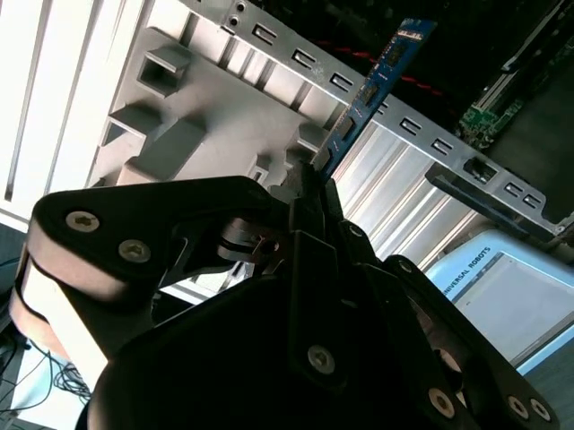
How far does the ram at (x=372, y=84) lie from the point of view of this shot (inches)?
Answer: Looks like 6 in.
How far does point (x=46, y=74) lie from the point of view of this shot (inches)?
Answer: Looks like 14 in.
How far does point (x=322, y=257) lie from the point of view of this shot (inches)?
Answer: Looks like 4 in.
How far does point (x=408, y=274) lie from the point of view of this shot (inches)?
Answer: Looks like 5 in.
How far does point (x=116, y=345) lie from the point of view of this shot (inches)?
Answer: Looks like 3 in.
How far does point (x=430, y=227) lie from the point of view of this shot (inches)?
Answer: Looks like 16 in.
